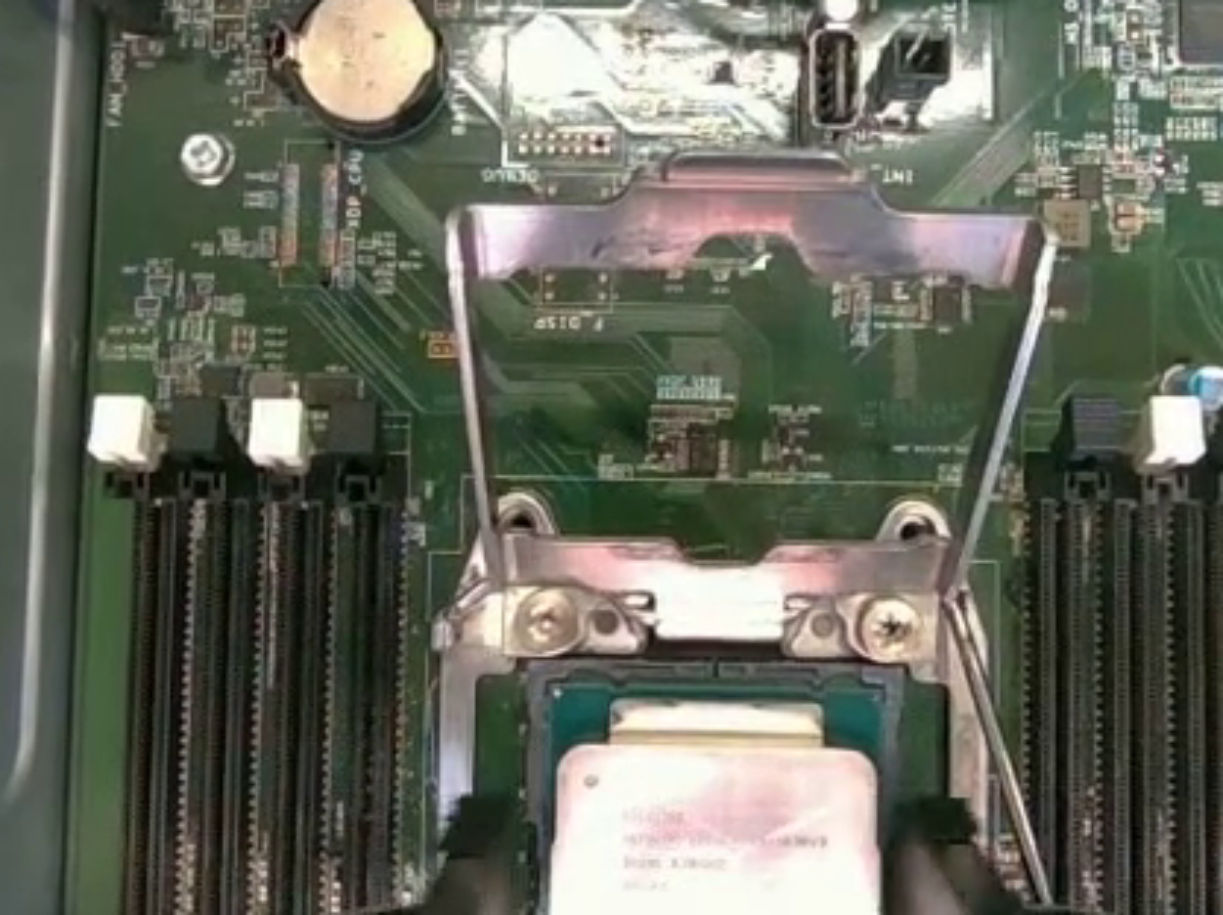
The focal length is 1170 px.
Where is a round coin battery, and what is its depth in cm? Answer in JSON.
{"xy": [365, 60], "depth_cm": 16.3}
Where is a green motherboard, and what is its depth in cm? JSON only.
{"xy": [1177, 259], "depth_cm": 16.6}
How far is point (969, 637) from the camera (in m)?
0.16
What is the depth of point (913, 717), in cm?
15.9
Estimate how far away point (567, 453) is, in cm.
16.5
